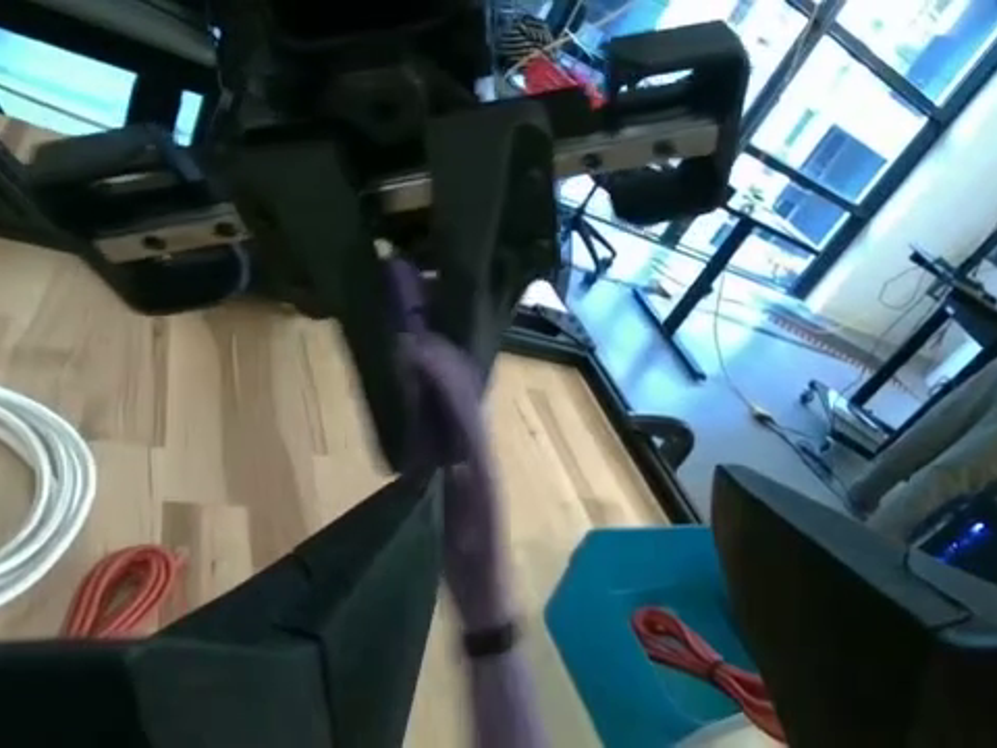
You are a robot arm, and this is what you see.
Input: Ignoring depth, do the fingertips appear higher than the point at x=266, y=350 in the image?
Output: no
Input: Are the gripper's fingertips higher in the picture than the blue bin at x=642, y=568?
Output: yes
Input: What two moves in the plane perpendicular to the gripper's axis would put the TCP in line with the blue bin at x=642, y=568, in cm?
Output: 7.3 to the right, then 24.0 down
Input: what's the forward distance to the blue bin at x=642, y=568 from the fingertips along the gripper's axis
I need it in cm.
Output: 30.3
